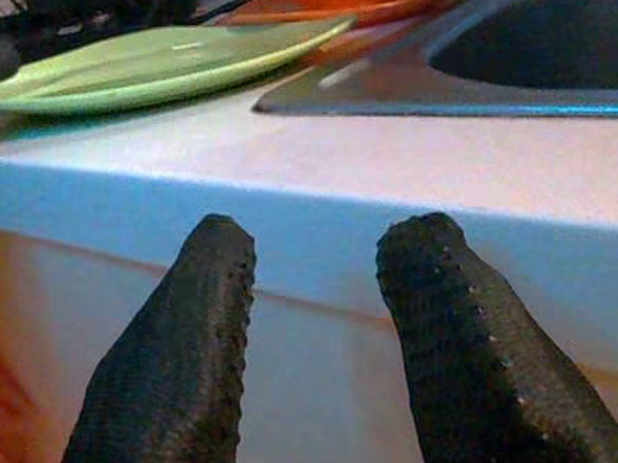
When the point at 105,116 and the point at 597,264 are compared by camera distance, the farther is the point at 105,116.
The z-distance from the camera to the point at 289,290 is 0.18 m.
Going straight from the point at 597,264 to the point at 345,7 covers 0.37 m.
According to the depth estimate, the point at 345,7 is 0.44 m from the camera.
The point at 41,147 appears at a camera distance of 0.24 m.
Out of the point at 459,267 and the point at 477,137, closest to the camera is the point at 459,267.
